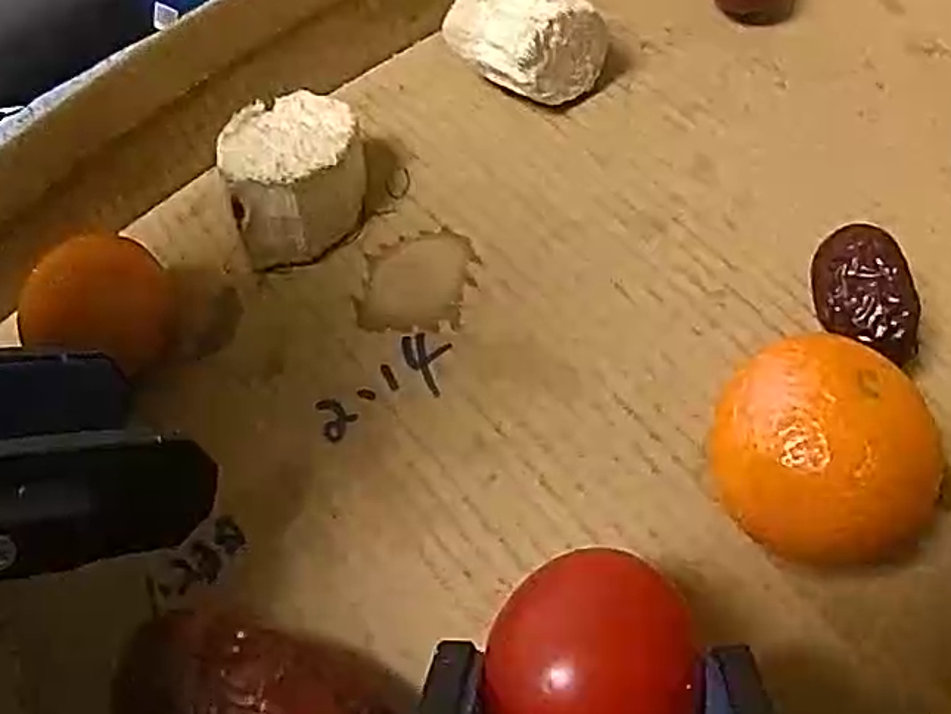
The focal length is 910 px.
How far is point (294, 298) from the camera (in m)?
0.175
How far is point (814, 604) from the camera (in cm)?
13.8
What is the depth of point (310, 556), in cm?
14.8
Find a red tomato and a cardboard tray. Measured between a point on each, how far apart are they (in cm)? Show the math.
Red tomato: at (594, 643), depth ≈ 10.8 cm
Cardboard tray: at (594, 258), depth ≈ 17.3 cm
Difference in the image plane ≈ 5.9 cm
Depth difference = 17.3 − 10.8 = 6.5 cm
Distance = √(difference in the image plane² + depth difference²) = √(5.9² + 6.5²) = 8.8 cm
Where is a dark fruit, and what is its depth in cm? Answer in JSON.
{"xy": [864, 291], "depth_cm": 14.6}
